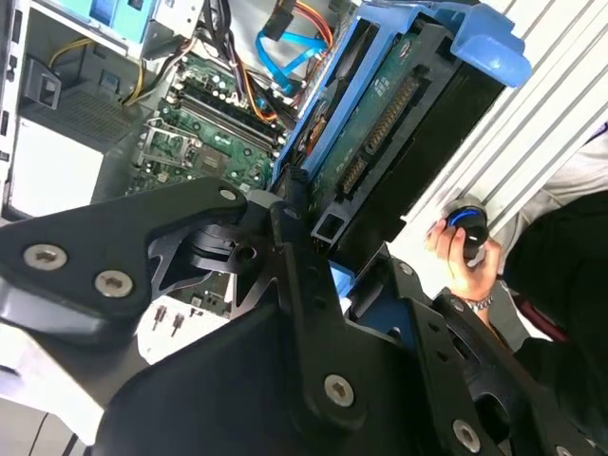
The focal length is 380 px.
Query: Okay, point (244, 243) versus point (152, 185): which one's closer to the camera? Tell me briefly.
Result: Looks like point (244, 243).
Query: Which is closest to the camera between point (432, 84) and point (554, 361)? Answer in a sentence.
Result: Point (432, 84) is nearer the lens.
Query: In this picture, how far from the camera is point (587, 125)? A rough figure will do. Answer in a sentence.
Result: Its depth is about 512 millimetres.
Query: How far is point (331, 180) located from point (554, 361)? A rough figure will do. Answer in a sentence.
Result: My estimate is 814 millimetres.
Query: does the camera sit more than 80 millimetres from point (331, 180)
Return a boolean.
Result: true
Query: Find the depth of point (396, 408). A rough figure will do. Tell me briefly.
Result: Somewhere near 73 millimetres.
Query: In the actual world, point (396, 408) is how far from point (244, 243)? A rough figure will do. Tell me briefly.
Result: ~58 millimetres
